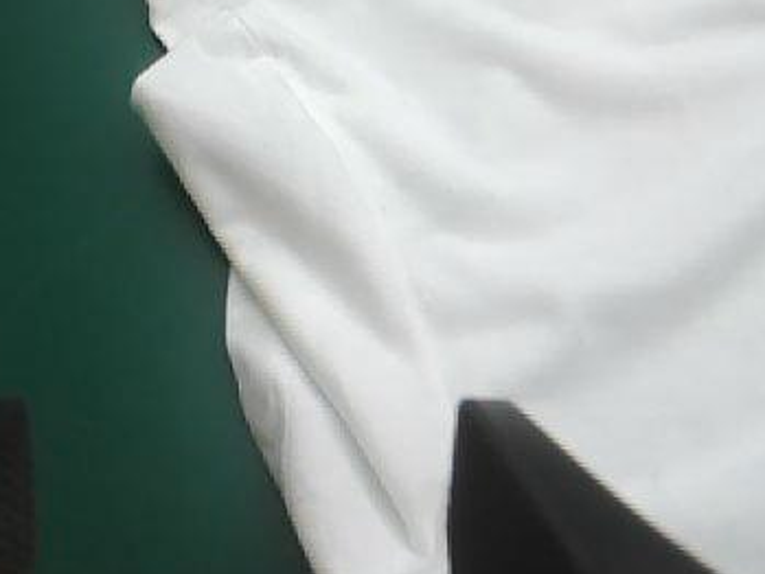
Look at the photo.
Operator: What's the sideways correction so the jaws line up with the T-shirt near x=544, y=108? Measure in centimetres. Round it. Say it as you would aloud.
Robot: right by ten centimetres
Operator: Still short of the T-shirt near x=544, y=108 after the jaws advance 15 centimetres straight ahead? (Y/N)
Robot: Y
